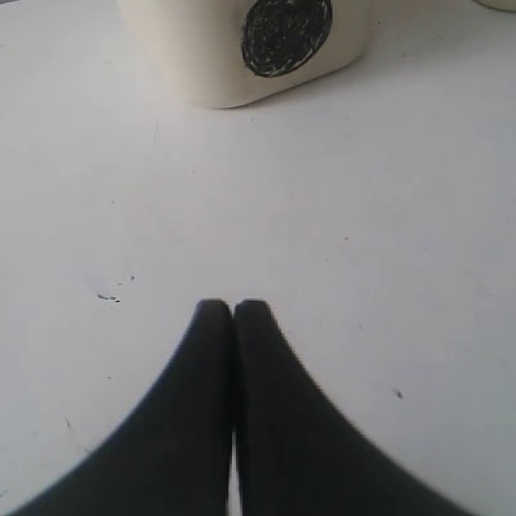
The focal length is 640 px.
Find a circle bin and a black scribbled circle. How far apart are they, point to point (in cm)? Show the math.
Circle bin: pixel (246, 4), depth ≈ 39.8 cm
Black scribbled circle: pixel (287, 26), depth ≈ 42.0 cm
Offset across the image ≈ 2.9 cm
Depth offset = 42.0 - 39.8 = 2.2 cm
Distance = √(offset across the image² + depth offset²) = √(2.9² + 2.2²) = 3.6 cm
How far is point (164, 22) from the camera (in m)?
0.414
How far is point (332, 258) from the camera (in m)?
0.325
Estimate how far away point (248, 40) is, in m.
0.415
